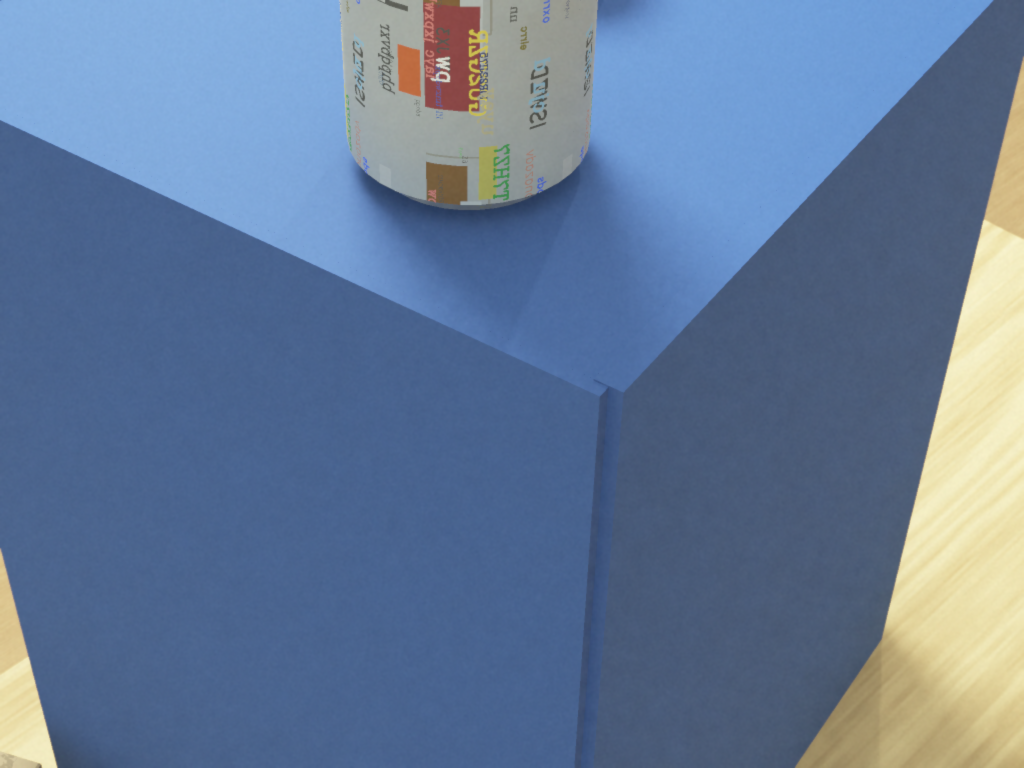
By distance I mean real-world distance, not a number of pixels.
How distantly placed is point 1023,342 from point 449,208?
0.540 meters

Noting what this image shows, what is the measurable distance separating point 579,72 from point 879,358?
18.7 centimetres

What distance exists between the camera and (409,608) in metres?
0.474

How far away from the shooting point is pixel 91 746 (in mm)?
653

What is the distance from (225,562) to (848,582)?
24.6cm

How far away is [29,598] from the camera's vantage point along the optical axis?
610 mm

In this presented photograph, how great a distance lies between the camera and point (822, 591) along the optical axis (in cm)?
62.1

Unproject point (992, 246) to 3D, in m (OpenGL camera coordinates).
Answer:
(0.256, 0.073, -0.953)

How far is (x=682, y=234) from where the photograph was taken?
1.391ft

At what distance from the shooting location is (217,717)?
0.578 metres

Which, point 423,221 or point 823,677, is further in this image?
point 823,677

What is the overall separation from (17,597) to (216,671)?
3.81 inches

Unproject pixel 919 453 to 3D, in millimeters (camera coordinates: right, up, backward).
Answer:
(152, -26, -667)

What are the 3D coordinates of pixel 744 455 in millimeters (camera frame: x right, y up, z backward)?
(62, -19, -476)

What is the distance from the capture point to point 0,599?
77.96 inches

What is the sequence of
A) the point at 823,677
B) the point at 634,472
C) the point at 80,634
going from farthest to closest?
the point at 823,677
the point at 80,634
the point at 634,472

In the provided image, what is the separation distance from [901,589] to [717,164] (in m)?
0.377

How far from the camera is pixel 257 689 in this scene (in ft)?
1.807

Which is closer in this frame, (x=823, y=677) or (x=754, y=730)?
(x=754, y=730)

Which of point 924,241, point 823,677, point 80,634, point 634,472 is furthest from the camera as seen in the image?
point 823,677

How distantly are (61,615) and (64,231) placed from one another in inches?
7.23

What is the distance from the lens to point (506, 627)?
17.80 inches
